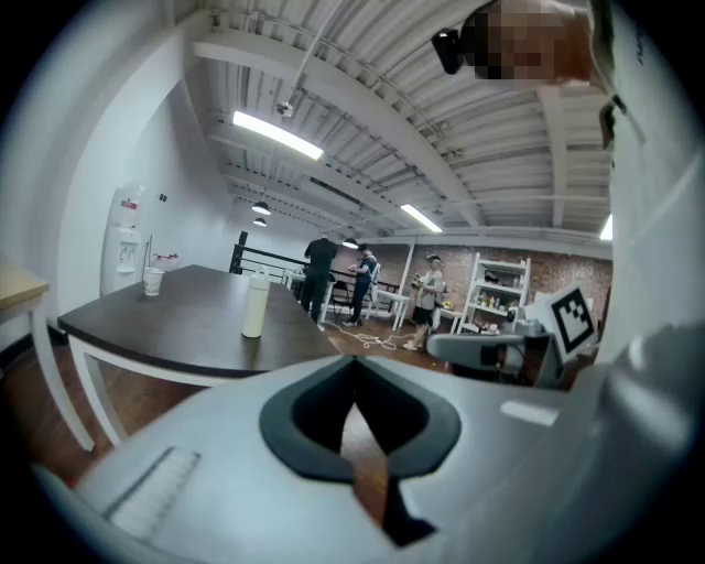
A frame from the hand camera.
### the camera and pixel [380, 325] less than 7.2 meters apart?
Yes.

### the camera and pixel [236, 318] less than 0.2 meters apart?
No.

### the camera and pixel [305, 202] less than 3 meters apart?
No.

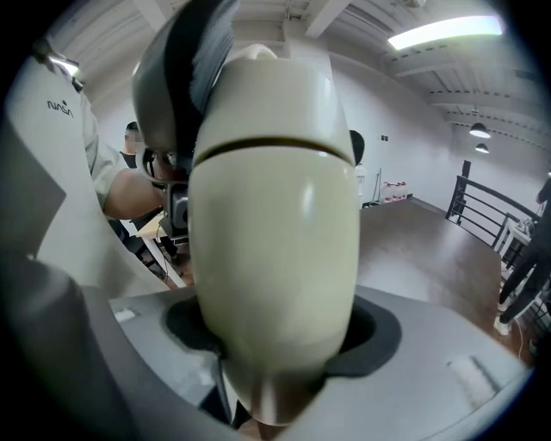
### the camera and pixel [384, 164] less than 5 meters apart?
Yes.

### the camera and pixel [372, 219] less than 1 meter apart?
Yes.

### the camera and pixel [363, 234] less than 0.3 meters apart?
No.

